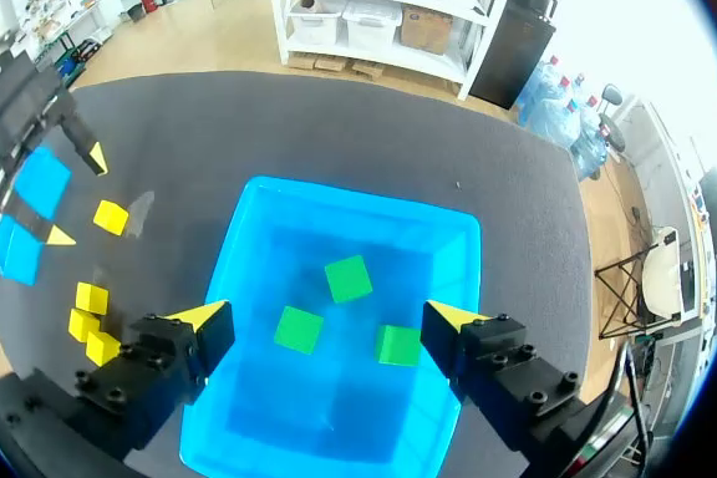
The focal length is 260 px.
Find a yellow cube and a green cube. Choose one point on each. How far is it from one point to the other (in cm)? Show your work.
Yellow cube: at (111, 215), depth ≈ 21.7 cm
Green cube: at (349, 280), depth ≈ 18.6 cm
Difference in the image plane ≈ 26.9 cm
Depth difference = 21.7 - 18.6 = 3.1 cm
Total distance = √(difference in the image plane² + depth difference²) = √(26.9² + 3.1²) = 27.1 cm
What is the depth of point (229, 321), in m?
0.10
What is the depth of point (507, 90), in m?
1.16
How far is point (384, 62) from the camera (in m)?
1.34
